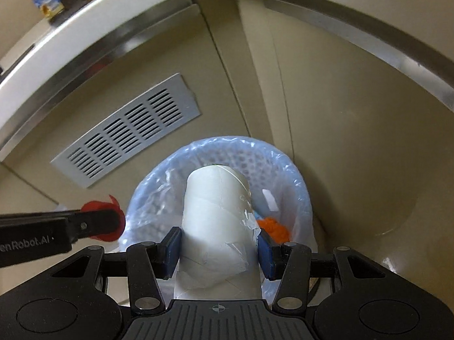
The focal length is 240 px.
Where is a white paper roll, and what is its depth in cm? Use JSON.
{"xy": [217, 263], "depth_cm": 10.8}
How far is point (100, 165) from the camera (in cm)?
34.2
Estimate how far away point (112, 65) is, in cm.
24.8
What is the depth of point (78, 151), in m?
0.308
